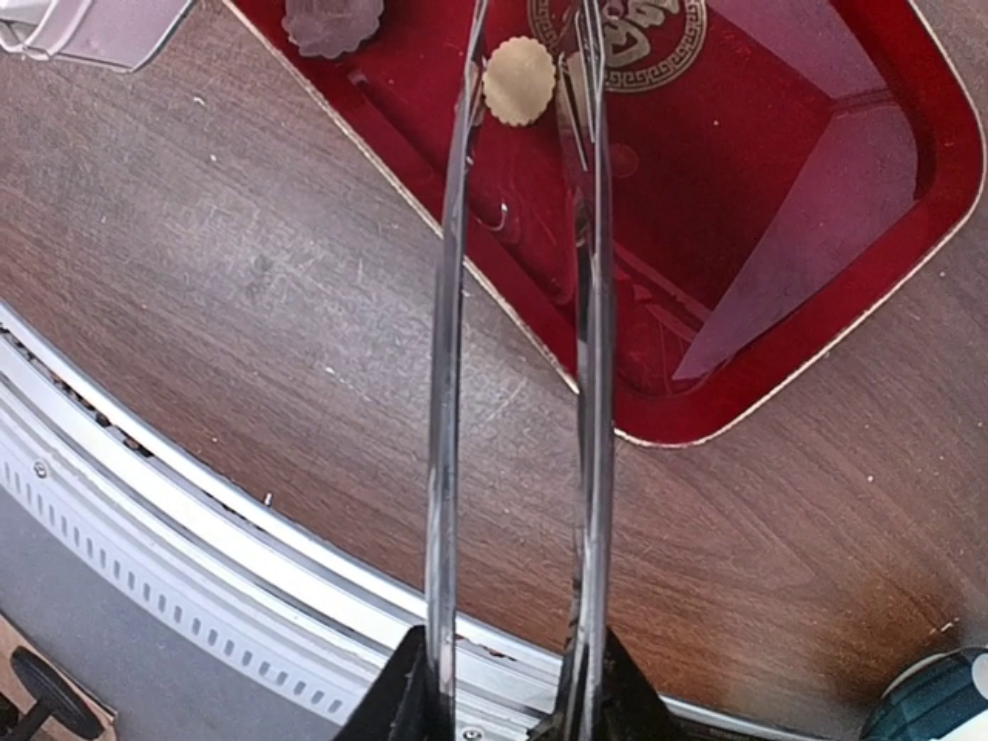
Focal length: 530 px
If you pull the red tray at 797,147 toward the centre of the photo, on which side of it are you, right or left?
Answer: left
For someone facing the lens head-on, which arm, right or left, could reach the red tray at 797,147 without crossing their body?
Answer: left
